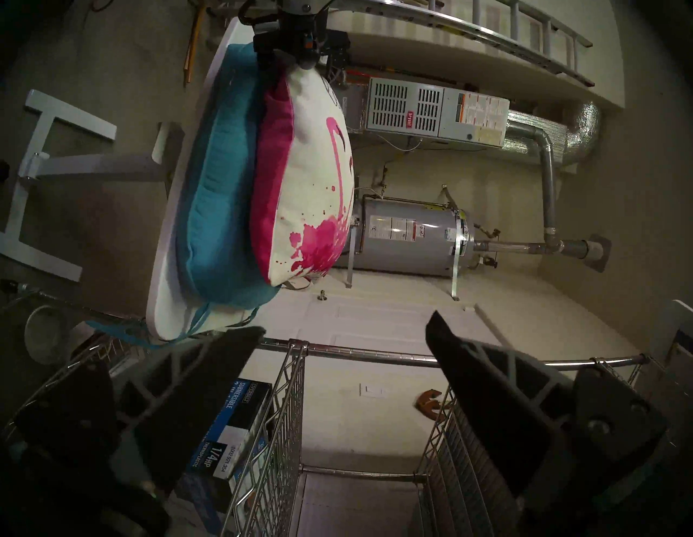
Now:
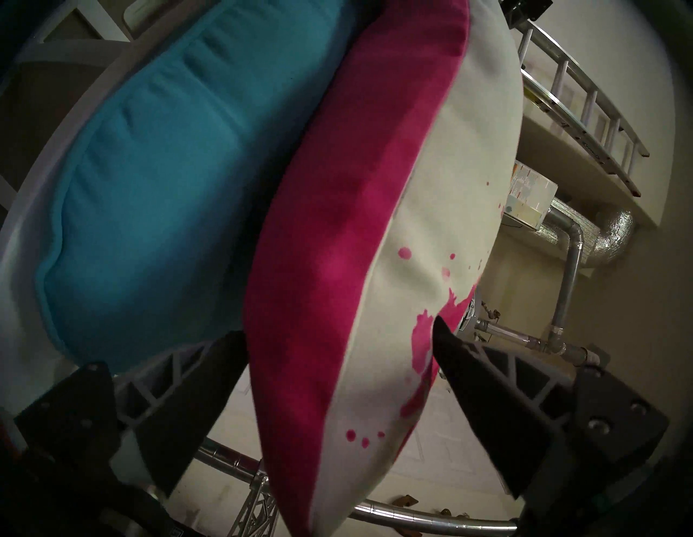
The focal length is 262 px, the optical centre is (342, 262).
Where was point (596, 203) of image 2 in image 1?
[559, 103]
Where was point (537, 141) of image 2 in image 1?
[479, 64]
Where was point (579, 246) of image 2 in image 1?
[548, 148]
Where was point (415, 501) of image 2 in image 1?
[437, 392]
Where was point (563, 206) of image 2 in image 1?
[524, 117]
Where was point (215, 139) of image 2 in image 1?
[225, 208]
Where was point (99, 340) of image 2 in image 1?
[210, 279]
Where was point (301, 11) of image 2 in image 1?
[231, 146]
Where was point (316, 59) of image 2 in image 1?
[245, 162]
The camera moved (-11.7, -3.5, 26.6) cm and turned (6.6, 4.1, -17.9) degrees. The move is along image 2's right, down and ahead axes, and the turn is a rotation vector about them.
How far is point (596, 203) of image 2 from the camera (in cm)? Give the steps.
Match in image 1: (559, 103)
Lens distortion: too large to triangulate
Depth by eye ≈ 190.3 cm
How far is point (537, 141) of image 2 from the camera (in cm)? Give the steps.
Match in image 1: (479, 64)
Lens distortion: too large to triangulate
Depth by eye ≈ 162.7 cm
